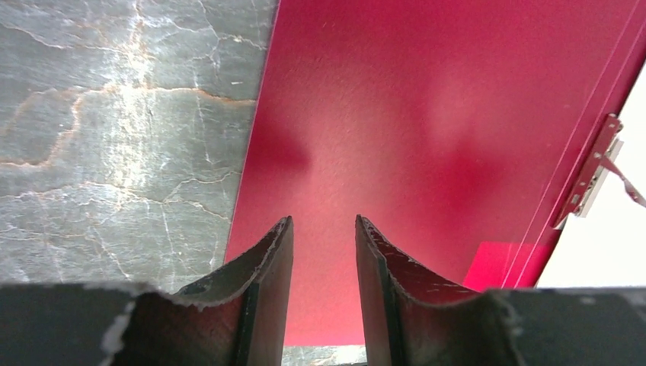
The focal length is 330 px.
Question: What's the lateral misalignment of the red cover at x=436, y=101 relative to the jaws?
a) left 6.8 centimetres
b) right 6.8 centimetres
Answer: b

Question: Is the red cover at x=436, y=101 beyond where the jaws end up after a 20 centimetres advance along their pointing direction?
a) Yes
b) No
Answer: b

